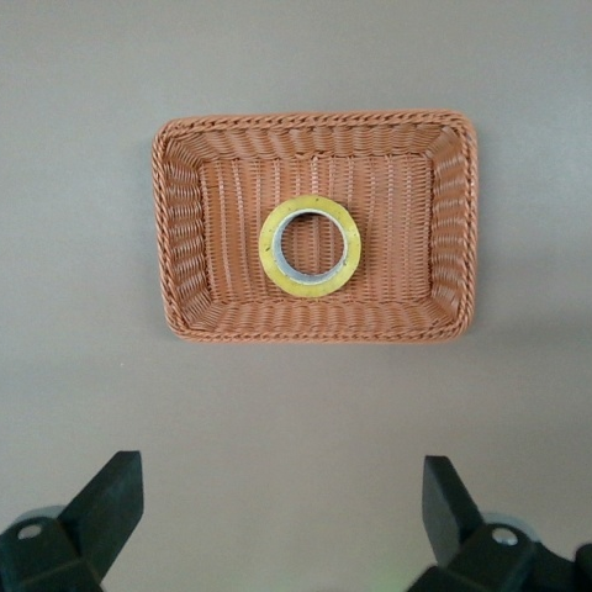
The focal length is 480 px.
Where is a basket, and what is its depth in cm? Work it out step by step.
Position in the image: (398, 167)
Opposite edges: (157, 225), (475, 225)
Size in pixels = 475 − 157 = 318 px
Physical size ≈ 34.4 cm
Distance = focal length × physical size / size in pixels = 480 × 34.4 / 318 = 51.9 cm
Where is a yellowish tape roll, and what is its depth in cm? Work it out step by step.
Position in the image: (300, 284)
Opposite edges: (310, 195), (310, 297)
Size in pixels = 297 − 195 = 102 px
Physical size ≈ 11.2 cm
Distance = focal length × physical size / size in pixels = 480 × 11.2 / 102 = 52.7 cm
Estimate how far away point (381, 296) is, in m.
0.581
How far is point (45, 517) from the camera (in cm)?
11.4
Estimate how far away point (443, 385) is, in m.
0.601
